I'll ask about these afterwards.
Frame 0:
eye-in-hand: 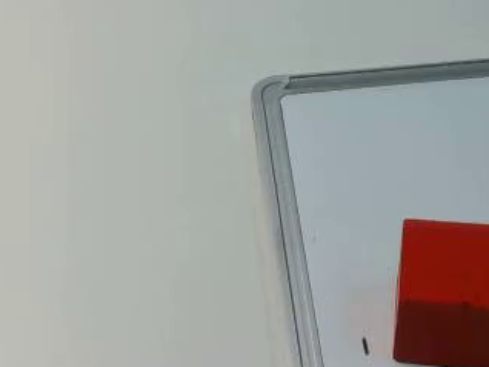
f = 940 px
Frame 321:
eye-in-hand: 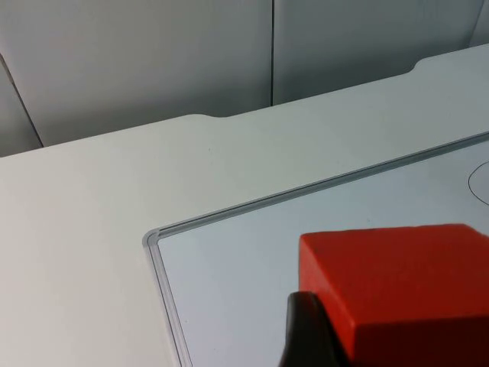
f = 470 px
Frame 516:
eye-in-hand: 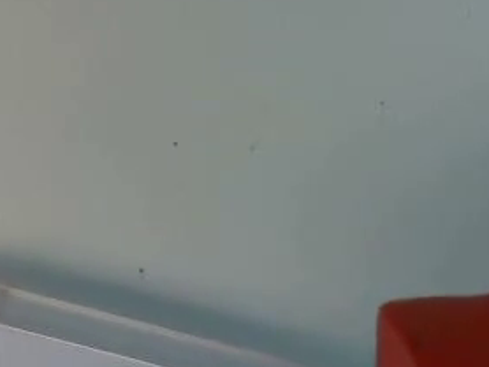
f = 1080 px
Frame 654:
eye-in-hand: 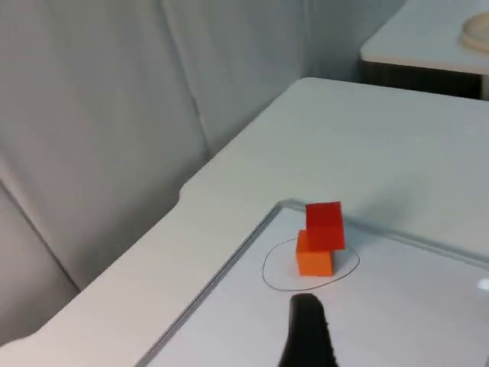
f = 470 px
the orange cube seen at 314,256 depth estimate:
0.670 metres
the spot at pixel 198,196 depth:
0.915 metres
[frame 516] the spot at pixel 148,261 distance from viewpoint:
0.296 metres
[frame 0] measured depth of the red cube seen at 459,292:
0.413 metres
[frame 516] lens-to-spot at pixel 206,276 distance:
0.294 metres
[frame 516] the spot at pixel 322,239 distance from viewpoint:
0.313 metres
